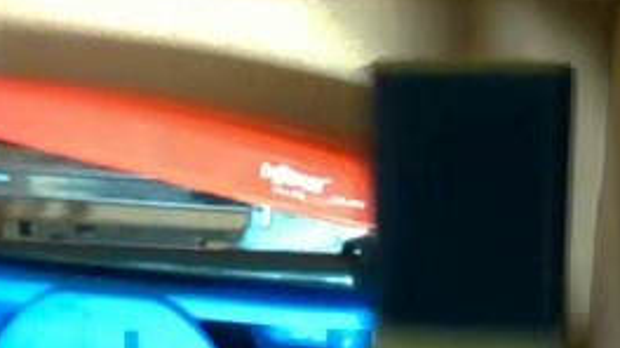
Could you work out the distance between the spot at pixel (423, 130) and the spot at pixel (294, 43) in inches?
3.8 inches
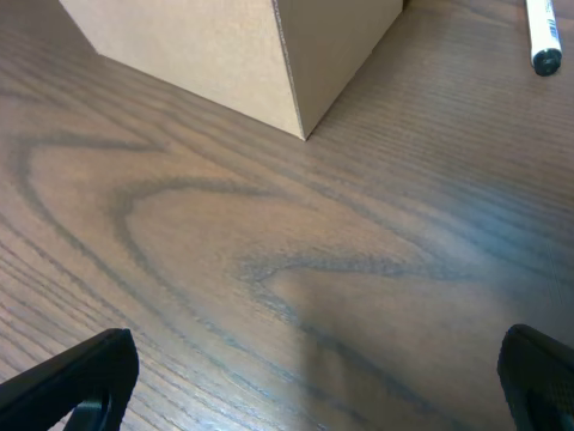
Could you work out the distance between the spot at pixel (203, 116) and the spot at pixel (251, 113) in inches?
1.4 inches
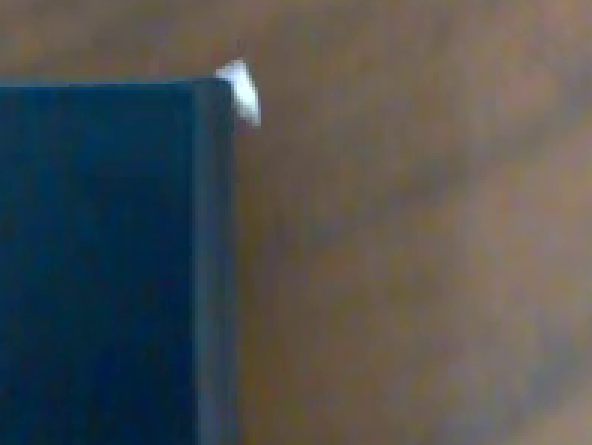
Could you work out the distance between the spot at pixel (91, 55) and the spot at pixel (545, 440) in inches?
2.3 inches
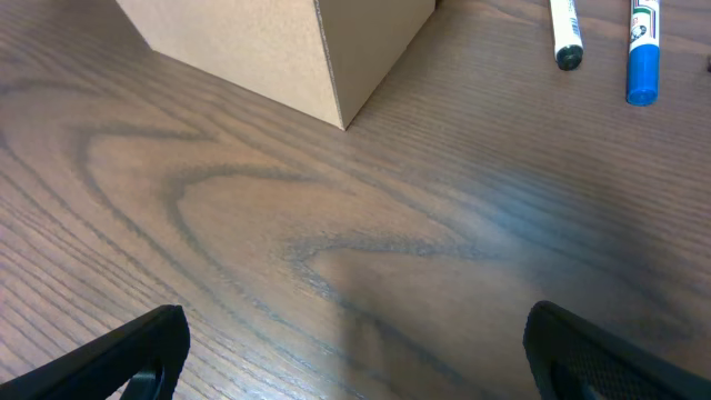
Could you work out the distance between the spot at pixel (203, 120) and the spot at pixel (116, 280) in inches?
4.6 inches
